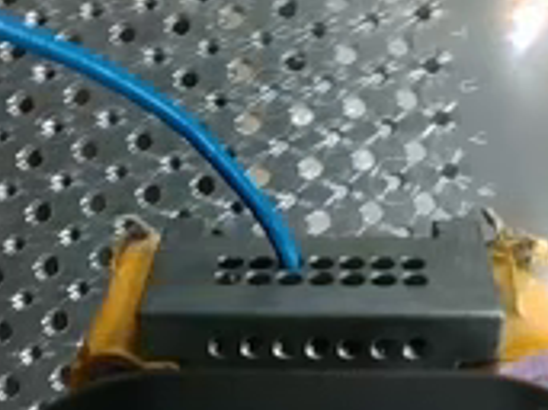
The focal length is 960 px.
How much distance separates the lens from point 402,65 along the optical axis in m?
0.367

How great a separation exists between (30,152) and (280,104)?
95mm

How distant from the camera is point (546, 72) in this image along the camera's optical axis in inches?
14.48

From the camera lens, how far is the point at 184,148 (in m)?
0.365

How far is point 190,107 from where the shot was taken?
366 millimetres

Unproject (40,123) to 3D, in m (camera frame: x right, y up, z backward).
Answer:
(-0.087, 0.030, -0.365)

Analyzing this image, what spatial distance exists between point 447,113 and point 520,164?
0.113 feet

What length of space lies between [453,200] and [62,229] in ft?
0.483

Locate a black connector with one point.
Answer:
[312,321]

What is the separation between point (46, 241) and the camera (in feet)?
1.188

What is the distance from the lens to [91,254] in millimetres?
363

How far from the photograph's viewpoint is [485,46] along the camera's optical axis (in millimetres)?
368

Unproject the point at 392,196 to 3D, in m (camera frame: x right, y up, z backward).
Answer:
(0.045, 0.003, -0.365)

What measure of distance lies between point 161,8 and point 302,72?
0.058 meters

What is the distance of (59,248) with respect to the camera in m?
0.362
